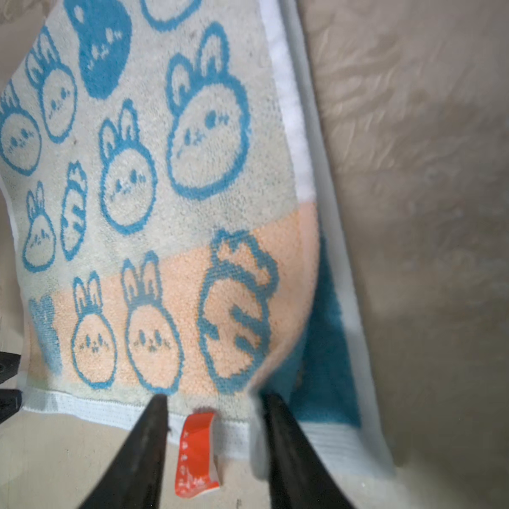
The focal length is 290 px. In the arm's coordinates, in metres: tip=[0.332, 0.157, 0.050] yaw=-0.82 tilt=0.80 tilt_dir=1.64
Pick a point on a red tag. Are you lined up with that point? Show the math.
Red tag: at (197, 476)
Spot straight below the gripper: (246, 390)
Error right in the picture ≈ -0.019 m
Error up in the picture ≈ -0.035 m
Picture right, in the arm's axes = (cos(yaw), sin(yaw)) = (cos(-0.82), sin(-0.82)) = (0.682, -0.731)
Picture up, in the arm's axes = (-sin(yaw), cos(yaw)) = (0.731, 0.682)
Move = error right × picture right + error up × picture up = -0.019 × (0.682, -0.731) + (-0.035) × (0.731, 0.682) = (-0.039, -0.010) m
Goal = tip + move = (0.332, 0.157) + (-0.039, -0.010) = (0.293, 0.147) m
Distance to move = √((-0.039)² + (-0.010)²) = 0.040 m
Lined up (within 0.02 m)? 0.040 ≥ 0.02, so no
